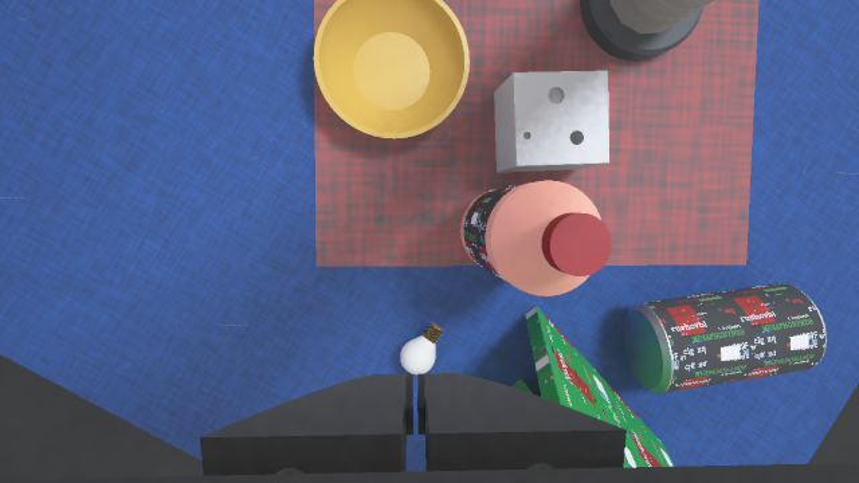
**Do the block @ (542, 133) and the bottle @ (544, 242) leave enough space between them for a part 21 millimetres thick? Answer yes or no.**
No

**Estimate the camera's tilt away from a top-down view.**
7 deg

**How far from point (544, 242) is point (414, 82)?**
190 millimetres

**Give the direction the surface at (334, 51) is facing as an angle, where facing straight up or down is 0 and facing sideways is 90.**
52 deg

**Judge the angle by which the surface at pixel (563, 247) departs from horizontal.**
0 deg

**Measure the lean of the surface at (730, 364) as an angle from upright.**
73 deg

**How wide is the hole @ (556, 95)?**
11 millimetres

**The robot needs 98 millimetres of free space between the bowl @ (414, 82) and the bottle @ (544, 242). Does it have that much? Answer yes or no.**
No

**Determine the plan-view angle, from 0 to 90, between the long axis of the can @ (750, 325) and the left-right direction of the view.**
7 deg

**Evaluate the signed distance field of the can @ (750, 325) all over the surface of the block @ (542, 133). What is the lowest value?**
109 millimetres

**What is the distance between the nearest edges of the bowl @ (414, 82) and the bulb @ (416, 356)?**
137 millimetres

